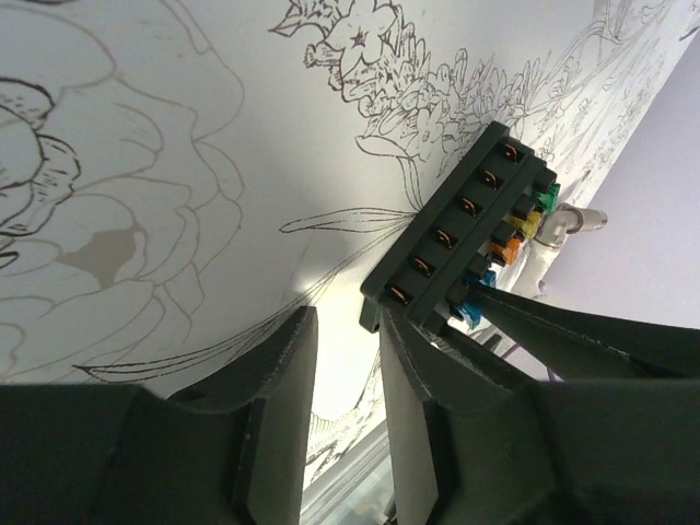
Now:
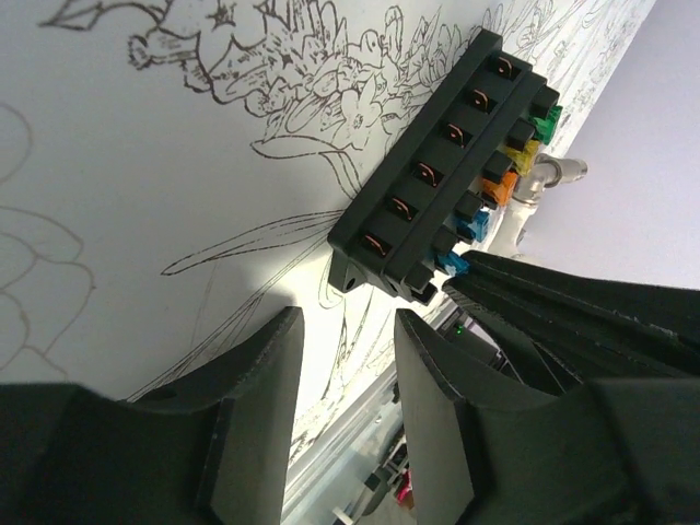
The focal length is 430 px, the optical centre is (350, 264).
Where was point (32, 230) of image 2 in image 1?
[222, 169]
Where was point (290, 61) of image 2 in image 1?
[391, 78]
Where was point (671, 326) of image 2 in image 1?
moved
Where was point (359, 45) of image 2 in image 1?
[436, 74]
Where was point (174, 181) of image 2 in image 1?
[305, 154]
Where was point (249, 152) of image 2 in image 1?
[353, 144]
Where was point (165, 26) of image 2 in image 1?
[327, 41]
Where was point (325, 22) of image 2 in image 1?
[417, 53]
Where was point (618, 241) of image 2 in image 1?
[637, 297]
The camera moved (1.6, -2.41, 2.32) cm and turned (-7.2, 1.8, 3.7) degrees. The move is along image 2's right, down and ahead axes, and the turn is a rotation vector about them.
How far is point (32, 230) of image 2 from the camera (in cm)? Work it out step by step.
Same point in image 1: (222, 169)
Lens distortion: small
With the camera's turn undone = (222, 169) rotated by (7.2, -1.8, -3.7) degrees = (194, 119)
Disparity in x = 194 − 32 = 162 px
Pixels from centre = 194 − 350 = -156 px
Depth = (focal length × move right − pixels from centre × move ahead) / disparity = (430 × 1.6 − (-156) × 2.32) / 162 = (688 − (-361.92)) / 162 = 1049.92 / 162 = 6.5 cm
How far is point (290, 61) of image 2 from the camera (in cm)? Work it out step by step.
Same point in image 1: (391, 78)
Lens distortion: small
With the camera's turn undone = (391, 78) rotated by (7.2, -1.8, -3.7) degrees = (365, 8)
Disparity in x = 365 − 290 = 75 px
Pixels from centre = 365 − 350 = 15 px
Depth = (focal length × move right − pixels from centre × move ahead) / disparity = (430 × 1.6 − 15 × 2.32) / 75 = (688 − 34.8) / 75 = 653.2 / 75 = 8.7 cm
